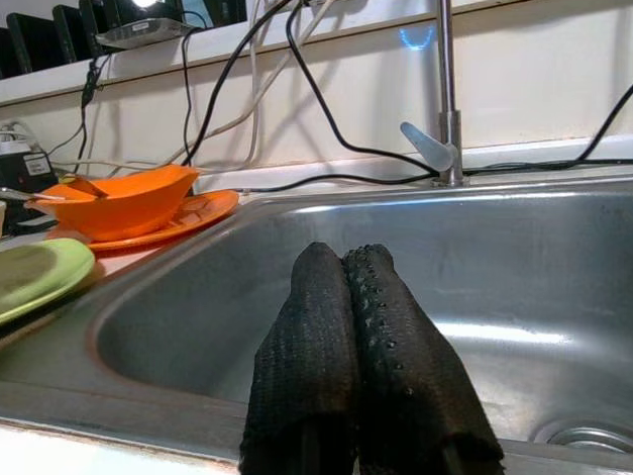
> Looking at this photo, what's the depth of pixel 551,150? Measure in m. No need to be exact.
0.50
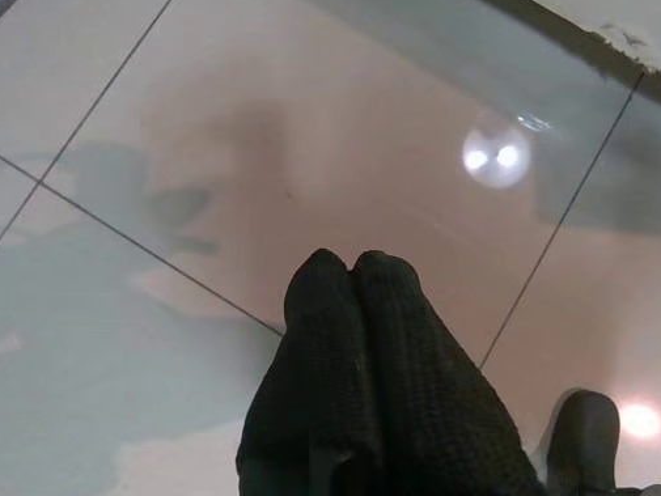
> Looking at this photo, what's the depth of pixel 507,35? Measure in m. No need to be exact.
0.67
